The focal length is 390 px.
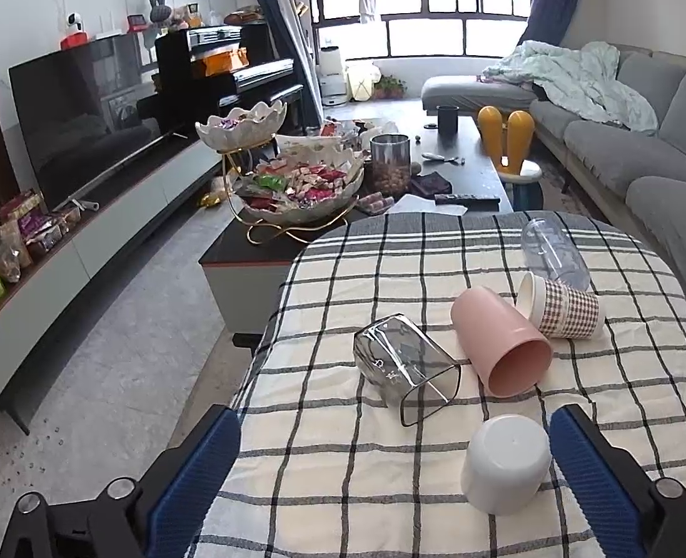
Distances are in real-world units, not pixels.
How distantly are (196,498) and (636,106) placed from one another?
2.393m

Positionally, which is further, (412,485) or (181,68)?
(181,68)

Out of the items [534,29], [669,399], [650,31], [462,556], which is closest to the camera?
[462,556]

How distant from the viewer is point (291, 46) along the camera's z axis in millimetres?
2999

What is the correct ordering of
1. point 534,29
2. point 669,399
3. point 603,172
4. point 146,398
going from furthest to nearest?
point 534,29 > point 603,172 > point 146,398 > point 669,399

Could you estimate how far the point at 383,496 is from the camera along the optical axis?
27.5 centimetres

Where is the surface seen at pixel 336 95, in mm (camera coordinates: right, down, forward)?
(-136, -2318, 4490)

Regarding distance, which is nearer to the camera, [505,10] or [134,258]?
[134,258]

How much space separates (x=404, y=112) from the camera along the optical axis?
3.636 m

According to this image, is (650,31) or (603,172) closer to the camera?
(603,172)

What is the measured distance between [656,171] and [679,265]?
533 mm

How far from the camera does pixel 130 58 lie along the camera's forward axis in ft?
5.664

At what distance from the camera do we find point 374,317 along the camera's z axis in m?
0.454

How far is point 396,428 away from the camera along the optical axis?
32.8 cm

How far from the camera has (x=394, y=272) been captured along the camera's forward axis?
20.66 inches

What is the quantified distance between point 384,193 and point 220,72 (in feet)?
6.061

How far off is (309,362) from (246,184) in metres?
0.555

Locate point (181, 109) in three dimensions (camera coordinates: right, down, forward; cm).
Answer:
(-109.7, -111.5, 221.1)

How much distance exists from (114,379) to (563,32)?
383.3 centimetres

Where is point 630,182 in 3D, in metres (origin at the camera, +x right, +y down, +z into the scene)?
(0.983, -0.358, 1.037)

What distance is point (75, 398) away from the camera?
41.61 inches

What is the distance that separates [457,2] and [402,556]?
16.382 ft

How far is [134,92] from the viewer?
6.094ft
